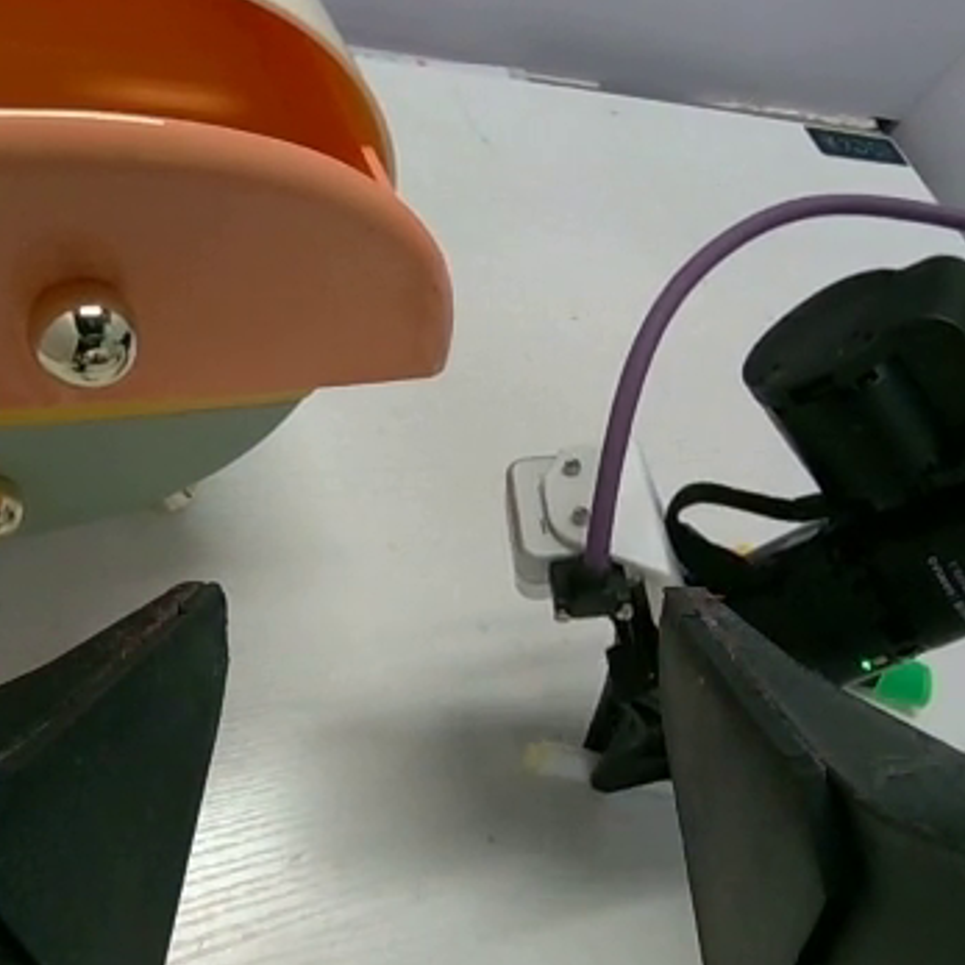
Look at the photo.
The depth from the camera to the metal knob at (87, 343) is 226 mm.
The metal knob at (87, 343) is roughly 20 mm across.
